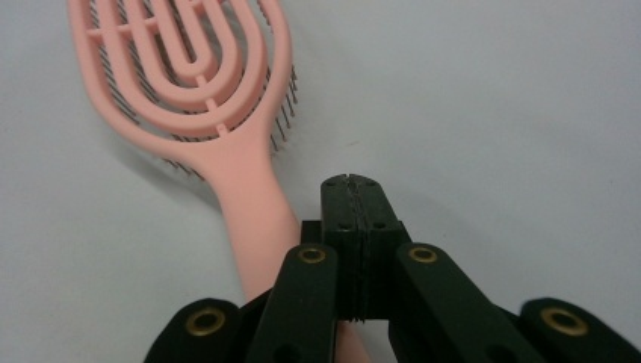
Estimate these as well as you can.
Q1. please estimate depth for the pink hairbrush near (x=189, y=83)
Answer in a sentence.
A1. The z-distance from the camera to the pink hairbrush near (x=189, y=83) is 11.4 cm.

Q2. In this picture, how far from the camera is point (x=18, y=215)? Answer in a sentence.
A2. Looking through the camera, point (x=18, y=215) is about 11.9 cm away.

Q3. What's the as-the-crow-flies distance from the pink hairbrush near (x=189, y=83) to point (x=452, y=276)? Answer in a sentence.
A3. From the pink hairbrush near (x=189, y=83) to point (x=452, y=276) it is 10.2 cm.

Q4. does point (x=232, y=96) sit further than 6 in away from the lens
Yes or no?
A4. No.

